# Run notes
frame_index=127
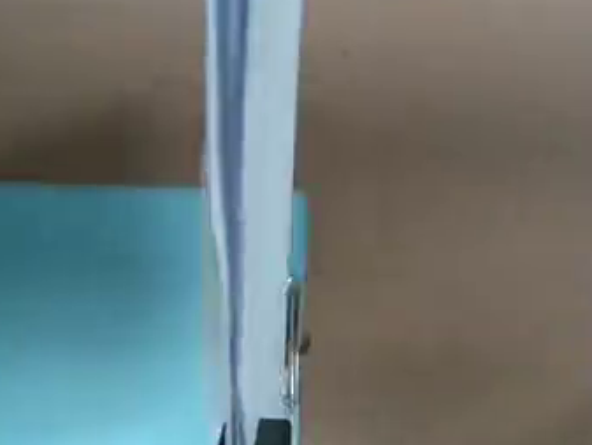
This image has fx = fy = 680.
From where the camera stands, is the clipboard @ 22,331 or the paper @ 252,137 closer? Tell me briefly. Should be the paper.
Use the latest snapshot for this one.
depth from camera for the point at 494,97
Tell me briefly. 45.9 cm from the camera.
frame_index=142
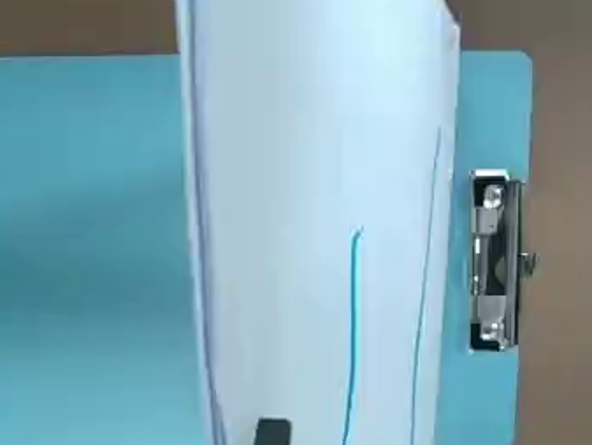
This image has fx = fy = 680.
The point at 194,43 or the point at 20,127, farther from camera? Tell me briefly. The point at 20,127 is the more distant one.
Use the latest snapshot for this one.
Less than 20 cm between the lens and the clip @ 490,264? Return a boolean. False
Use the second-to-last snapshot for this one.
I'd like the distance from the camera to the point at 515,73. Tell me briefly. It's about 45.7 cm away.
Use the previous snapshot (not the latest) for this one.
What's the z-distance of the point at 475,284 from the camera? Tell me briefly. The point at 475,284 sits about 48.7 cm away.
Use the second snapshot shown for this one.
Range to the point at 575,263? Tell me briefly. Its depth is about 36.8 cm.
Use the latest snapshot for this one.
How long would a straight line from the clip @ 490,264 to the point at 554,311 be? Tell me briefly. The distance is about 4.7 cm.
